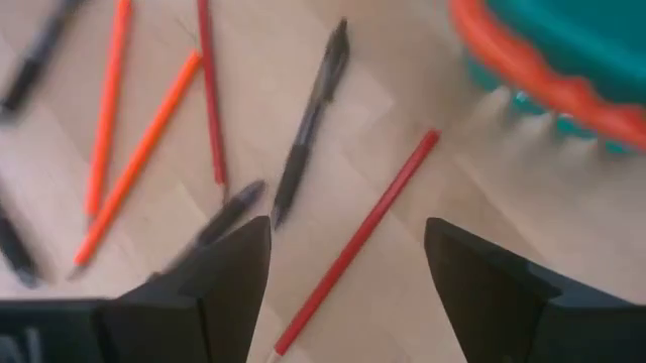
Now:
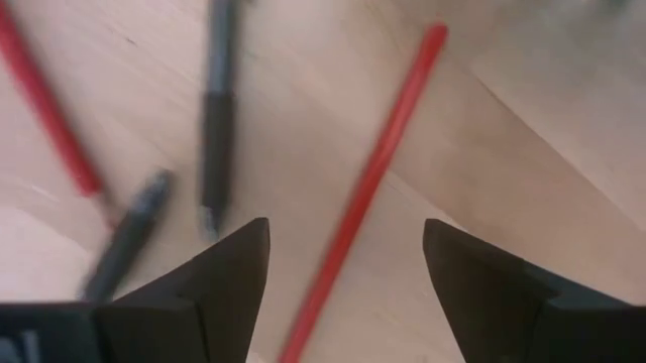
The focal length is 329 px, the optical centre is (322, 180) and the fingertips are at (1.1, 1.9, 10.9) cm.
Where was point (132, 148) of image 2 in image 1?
[248, 165]
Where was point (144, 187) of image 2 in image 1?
[247, 186]
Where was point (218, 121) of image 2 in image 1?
[297, 160]
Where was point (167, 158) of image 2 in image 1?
[264, 175]
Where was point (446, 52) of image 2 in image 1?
[437, 148]
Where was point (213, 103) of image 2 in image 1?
[297, 150]
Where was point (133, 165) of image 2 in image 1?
[246, 175]
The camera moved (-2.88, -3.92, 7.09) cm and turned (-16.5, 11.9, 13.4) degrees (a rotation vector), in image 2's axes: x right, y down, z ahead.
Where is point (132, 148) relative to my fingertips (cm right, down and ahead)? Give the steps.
Same point in image 1: (248, 165)
Lens distortion: small
With the camera's turn undone = (248, 165) rotated by (16.5, -11.9, -13.4) degrees = (152, 91)
Shift in y = 91 - 148 = -57 px
Pixels from centre = 91 - 180 = -89 px
Depth = (focal length * move down - pixels from centre * move ahead) / shift = (329 * (-3.92) - (-89) * 7.09) / (-57) = (-1289.68 - (-631.01)) / (-57) = -658.67 / (-57) = 11.6 cm
Right of the camera = (x - centre x) * depth / focal length = (132 - 322) * 11.6 / 329 = -6.7 cm
Down from the camera = (y - centre y) * depth / focal length = (148 - 180) * 11.6 / 329 = -1.1 cm
Offset = (right, down, depth) - fingertips = (-6.7, -1.1, 11.6) - (1.1, 1.9, 10.9) = (-7.8, -3.0, 0.7) cm
Between the fingers? no
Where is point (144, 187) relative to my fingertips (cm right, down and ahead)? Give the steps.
Same point in image 1: (247, 186)
Lens distortion: small
With the camera's turn undone = (247, 186) rotated by (16.5, -11.9, -13.4) degrees = (159, 115)
Shift in y = 115 - 187 = -72 px
Pixels from centre = 115 - 180 = -65 px
Depth = (focal length * move down - pixels from centre * move ahead) / shift = (329 * (-3.92) - (-65) * 7.09) / (-72) = (-1289.68 - (-460.85)) / (-72) = -828.83 / (-72) = 11.5 cm
Right of the camera = (x - centre x) * depth / focal length = (144 - 322) * 11.5 / 329 = -6.2 cm
Down from the camera = (y - centre y) * depth / focal length = (187 - 180) * 11.5 / 329 = 0.2 cm
Offset = (right, down, depth) - fingertips = (-6.2, 0.2, 11.5) - (1.1, 1.9, 10.9) = (-7.3, -1.7, 0.6) cm
Between the fingers? no
